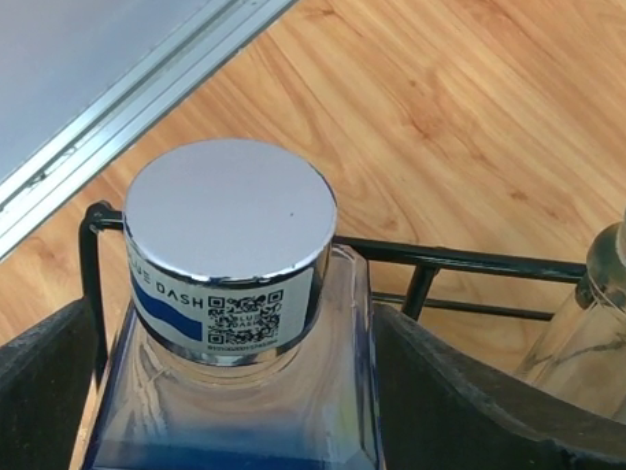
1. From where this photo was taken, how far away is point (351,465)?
Roughly 10.2 centimetres from the viewpoint.
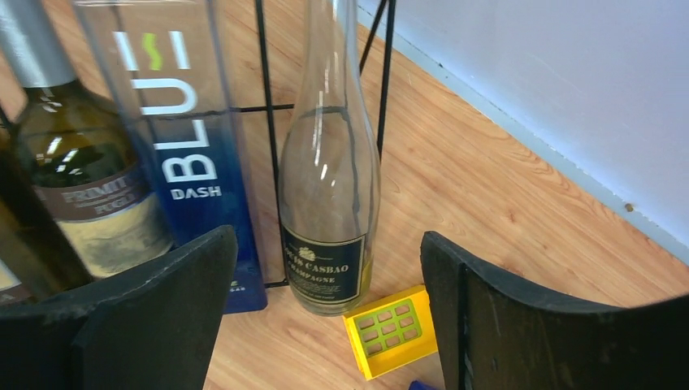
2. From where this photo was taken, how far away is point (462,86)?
Roughly 45.4 centimetres from the viewpoint.
